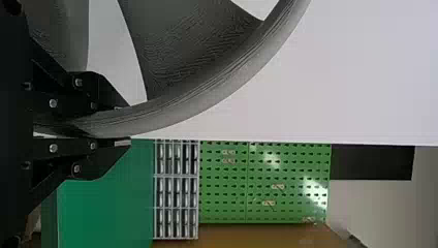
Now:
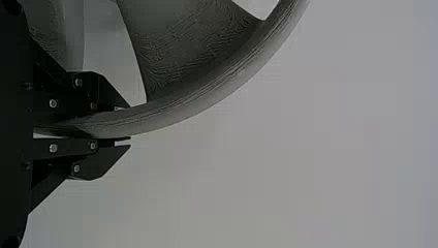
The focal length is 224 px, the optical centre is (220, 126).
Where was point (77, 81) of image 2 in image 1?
on the gripper
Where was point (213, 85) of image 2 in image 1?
moved
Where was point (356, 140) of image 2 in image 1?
[295, 53]
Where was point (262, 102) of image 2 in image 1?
hidden
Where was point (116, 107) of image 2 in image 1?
on the gripper
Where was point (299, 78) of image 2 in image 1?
[259, 14]
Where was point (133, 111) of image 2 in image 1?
on the gripper
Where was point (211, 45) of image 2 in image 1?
moved
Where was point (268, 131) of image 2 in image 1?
hidden
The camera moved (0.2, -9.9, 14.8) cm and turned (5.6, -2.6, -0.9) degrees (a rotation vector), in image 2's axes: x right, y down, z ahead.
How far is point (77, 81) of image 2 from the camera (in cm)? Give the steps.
Match in image 1: it moves with the camera, so can't triangulate
Depth by eye ≈ 11.5 cm
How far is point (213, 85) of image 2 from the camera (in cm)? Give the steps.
Match in image 1: it moved, so can't triangulate
Depth by eye ≈ 10.5 cm
